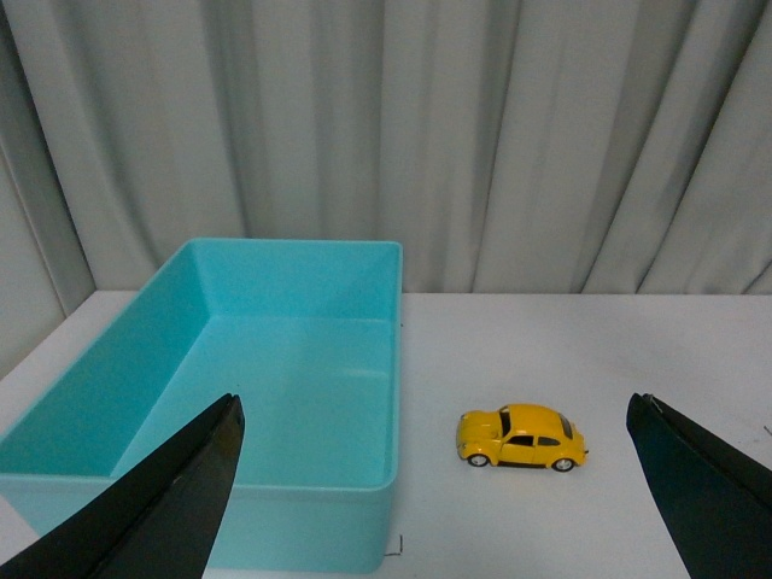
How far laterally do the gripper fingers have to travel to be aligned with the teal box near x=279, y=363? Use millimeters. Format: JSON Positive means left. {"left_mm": 121}
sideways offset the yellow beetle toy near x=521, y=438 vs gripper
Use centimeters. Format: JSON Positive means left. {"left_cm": -10.0}
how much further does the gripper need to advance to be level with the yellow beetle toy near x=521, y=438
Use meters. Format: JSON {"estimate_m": 0.198}
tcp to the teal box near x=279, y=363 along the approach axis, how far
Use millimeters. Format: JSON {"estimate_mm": 329}
